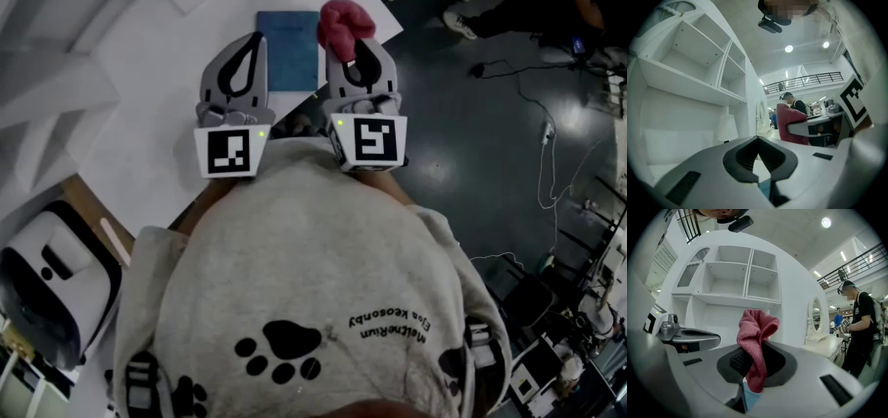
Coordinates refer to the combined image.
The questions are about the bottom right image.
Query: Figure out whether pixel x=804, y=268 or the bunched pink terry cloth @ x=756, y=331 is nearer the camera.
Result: the bunched pink terry cloth @ x=756, y=331
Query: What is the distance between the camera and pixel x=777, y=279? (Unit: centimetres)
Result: 52.8 cm
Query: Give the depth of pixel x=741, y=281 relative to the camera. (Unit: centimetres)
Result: 66.2 cm
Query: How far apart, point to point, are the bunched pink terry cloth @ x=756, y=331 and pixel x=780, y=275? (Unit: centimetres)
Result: 100.2 cm
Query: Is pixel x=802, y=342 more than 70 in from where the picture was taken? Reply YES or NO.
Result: NO
